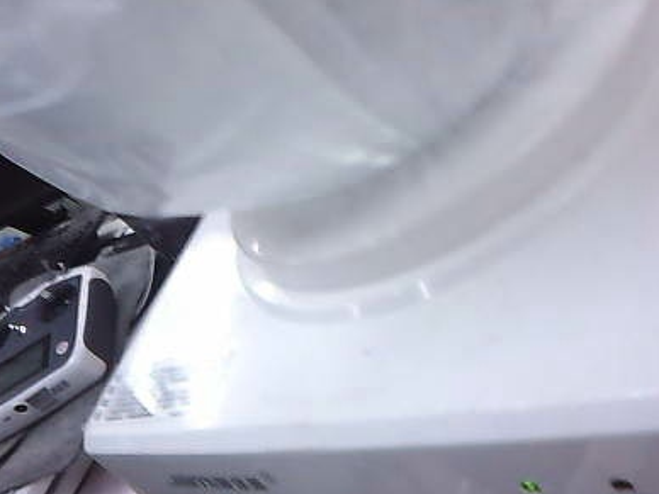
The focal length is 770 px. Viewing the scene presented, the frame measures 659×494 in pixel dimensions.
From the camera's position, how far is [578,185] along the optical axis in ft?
0.785

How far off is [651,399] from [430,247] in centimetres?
9.0

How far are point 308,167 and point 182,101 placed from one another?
0.051 metres

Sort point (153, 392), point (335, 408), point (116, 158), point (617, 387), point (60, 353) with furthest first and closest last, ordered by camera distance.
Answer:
point (60, 353)
point (153, 392)
point (335, 408)
point (116, 158)
point (617, 387)

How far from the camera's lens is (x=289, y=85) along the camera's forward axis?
20.1cm

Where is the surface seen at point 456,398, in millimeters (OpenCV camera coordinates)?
(34, 41, 214)

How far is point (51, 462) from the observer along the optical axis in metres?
0.651

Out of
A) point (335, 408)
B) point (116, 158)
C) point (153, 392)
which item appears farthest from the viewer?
point (153, 392)

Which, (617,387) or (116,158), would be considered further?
(116,158)

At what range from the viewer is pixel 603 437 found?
0.185m

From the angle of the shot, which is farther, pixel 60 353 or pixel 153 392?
pixel 60 353

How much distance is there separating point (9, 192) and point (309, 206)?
0.821m

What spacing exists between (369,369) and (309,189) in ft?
0.200

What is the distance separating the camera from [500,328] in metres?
0.221

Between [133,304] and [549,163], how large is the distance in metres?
0.608

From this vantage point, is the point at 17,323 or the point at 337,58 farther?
the point at 17,323

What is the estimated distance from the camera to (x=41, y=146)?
21.2 cm

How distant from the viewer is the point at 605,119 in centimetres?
24.4

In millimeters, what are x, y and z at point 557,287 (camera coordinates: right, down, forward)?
(62, 11, 218)

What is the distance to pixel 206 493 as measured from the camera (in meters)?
0.305

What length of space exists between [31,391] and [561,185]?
1.931 feet

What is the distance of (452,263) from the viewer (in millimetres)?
251

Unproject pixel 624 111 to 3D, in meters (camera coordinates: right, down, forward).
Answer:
(0.090, -0.042, 0.245)
